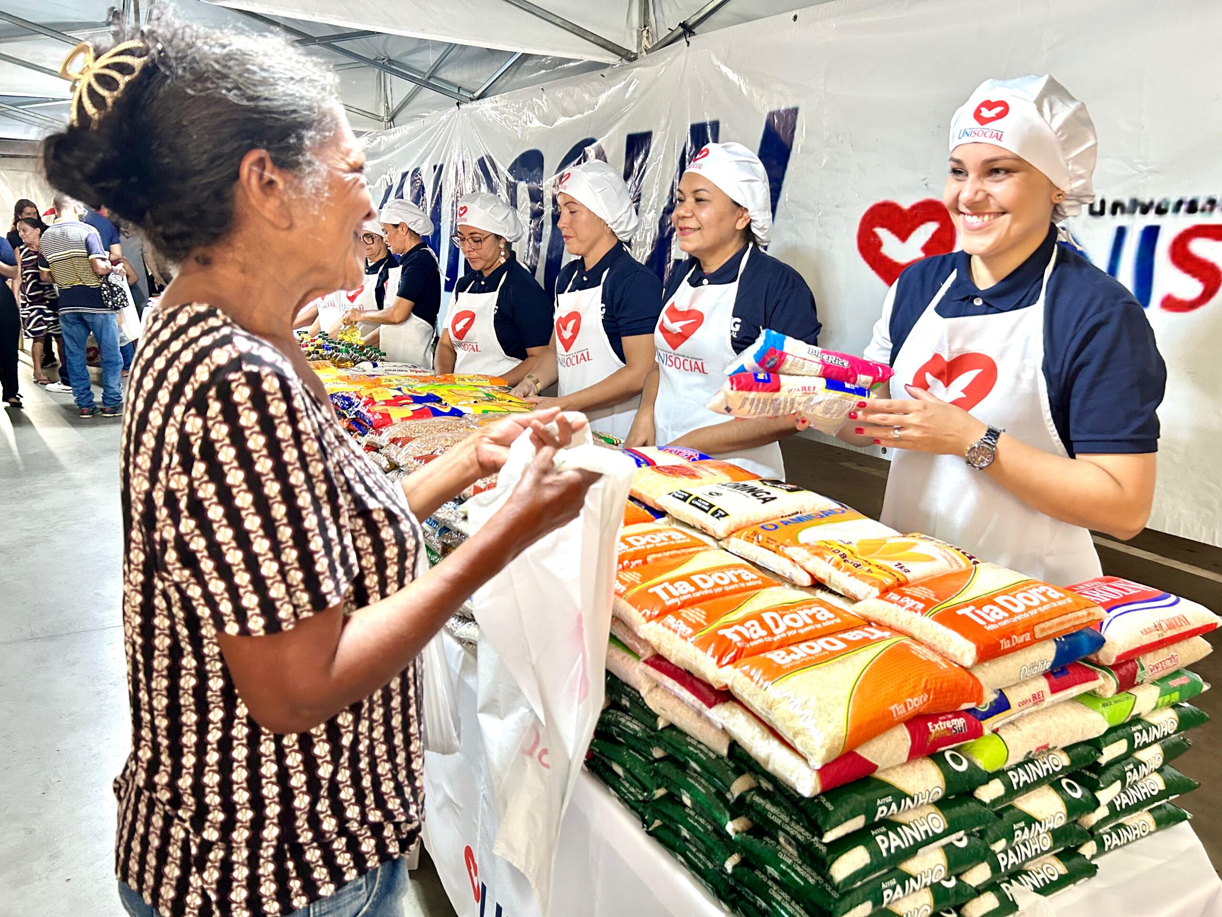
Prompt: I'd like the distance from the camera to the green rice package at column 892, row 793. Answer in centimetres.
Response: Approximately 118.3 centimetres.

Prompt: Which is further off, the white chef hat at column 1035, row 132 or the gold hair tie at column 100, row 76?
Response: The white chef hat lies farther out.

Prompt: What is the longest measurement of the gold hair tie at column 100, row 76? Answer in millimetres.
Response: It's about 107 millimetres long.

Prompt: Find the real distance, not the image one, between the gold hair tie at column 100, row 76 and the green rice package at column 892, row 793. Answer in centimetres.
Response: The distance is about 114.8 centimetres.

